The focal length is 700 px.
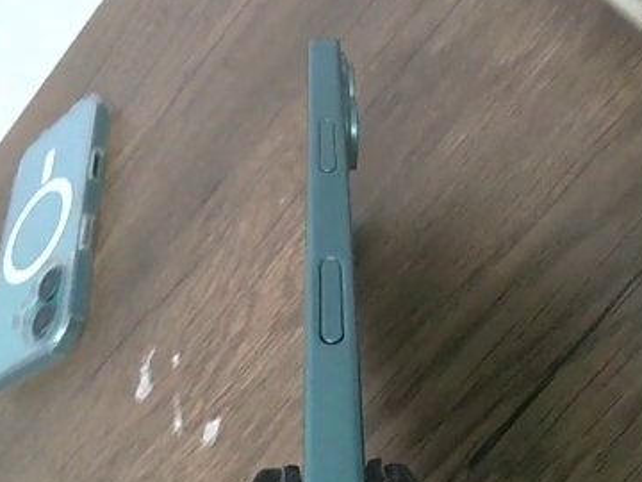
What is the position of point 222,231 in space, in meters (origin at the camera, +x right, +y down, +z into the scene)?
(-0.037, -0.004, 0.260)

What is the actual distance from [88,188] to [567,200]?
23.7cm

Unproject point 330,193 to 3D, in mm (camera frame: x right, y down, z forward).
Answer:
(2, -8, 114)

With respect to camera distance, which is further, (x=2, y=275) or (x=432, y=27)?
(x=2, y=275)

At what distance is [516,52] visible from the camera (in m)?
0.20

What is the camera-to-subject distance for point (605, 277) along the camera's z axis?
0.511 feet

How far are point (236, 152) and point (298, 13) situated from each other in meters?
0.07

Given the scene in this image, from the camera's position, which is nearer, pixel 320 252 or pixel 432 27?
pixel 320 252

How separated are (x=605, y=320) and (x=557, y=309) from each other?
12 mm

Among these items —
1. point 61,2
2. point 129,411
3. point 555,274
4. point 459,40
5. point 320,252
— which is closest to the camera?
point 320,252

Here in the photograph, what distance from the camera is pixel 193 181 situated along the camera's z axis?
0.29 m

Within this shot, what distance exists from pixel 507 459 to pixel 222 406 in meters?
0.10

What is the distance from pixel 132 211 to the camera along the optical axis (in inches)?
12.23

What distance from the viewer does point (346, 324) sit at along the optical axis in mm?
97

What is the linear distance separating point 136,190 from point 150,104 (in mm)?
51

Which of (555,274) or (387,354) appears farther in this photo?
(387,354)

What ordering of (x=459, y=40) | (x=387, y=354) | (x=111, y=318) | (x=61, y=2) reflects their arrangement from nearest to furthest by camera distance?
(x=387, y=354) < (x=459, y=40) < (x=111, y=318) < (x=61, y=2)

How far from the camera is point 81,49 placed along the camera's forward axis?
442mm

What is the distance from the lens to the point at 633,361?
0.473ft

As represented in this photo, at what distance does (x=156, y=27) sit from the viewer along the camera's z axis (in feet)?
1.24

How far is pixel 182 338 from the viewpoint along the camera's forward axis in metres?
0.25

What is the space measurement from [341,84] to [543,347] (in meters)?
0.07

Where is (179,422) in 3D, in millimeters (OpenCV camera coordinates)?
(-47, 60, 231)
